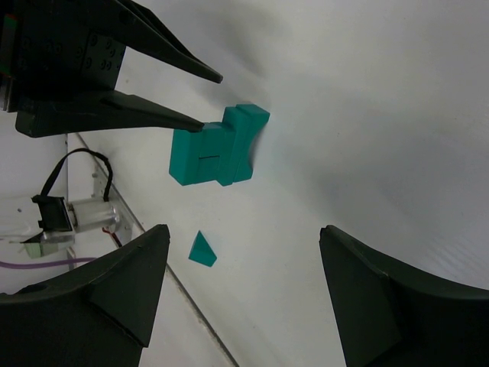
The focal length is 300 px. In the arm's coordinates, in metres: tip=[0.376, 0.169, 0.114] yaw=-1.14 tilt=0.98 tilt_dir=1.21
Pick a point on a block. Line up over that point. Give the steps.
Block: at (202, 254)
Where the gripper would land: (364, 189)
Gap right in the picture ≈ -0.208 m
Gap up in the picture ≈ -0.122 m
Picture right, in the arm's axes = (cos(yaw), sin(yaw)) = (cos(-1.14), sin(-1.14)) = (0.418, -0.909)
Picture up, in the arm's axes = (-sin(yaw), cos(yaw)) = (0.909, 0.418)
Move = gap right × picture right + gap up × picture up = -0.208 × (0.418, -0.909) + (-0.122) × (0.909, 0.418) = (-0.198, 0.138) m
Target = tip + move = (0.376, 0.169) + (-0.198, 0.138) = (0.178, 0.307) m
Distance to move = √((-0.198)² + 0.138²) = 0.241 m
Lined up before moving (within 0.02 m)? 0.241 ≥ 0.02, so no
